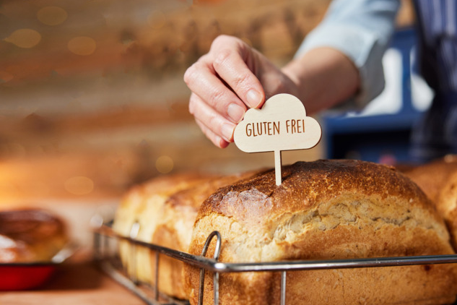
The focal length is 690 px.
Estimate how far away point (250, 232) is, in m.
0.459
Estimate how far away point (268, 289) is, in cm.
45.4
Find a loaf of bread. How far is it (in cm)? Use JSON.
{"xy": [323, 234], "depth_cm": 47.2}
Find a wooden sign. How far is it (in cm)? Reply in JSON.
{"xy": [277, 129], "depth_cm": 46.9}
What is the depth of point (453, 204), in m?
0.563
